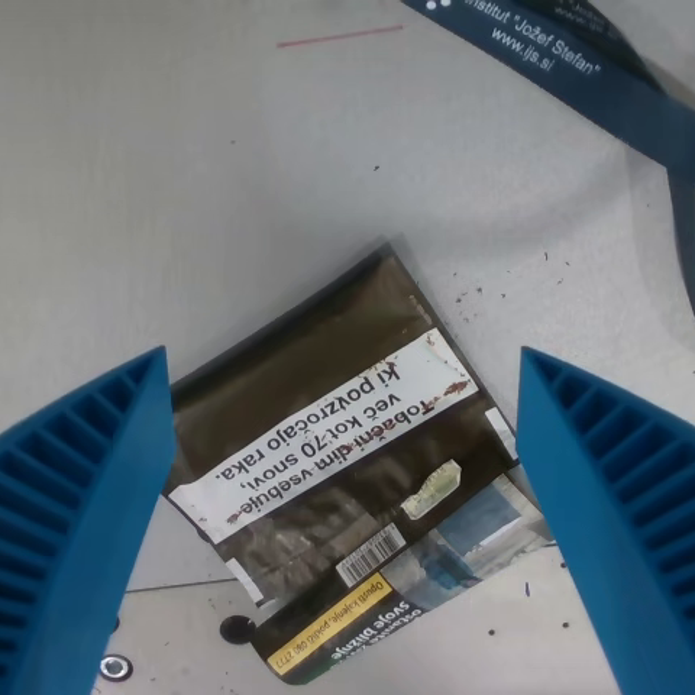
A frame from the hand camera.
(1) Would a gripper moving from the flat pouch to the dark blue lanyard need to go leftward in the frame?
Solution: No
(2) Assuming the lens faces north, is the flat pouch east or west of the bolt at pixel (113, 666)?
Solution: East
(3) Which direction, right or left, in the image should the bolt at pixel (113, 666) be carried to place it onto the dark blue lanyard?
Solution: Right
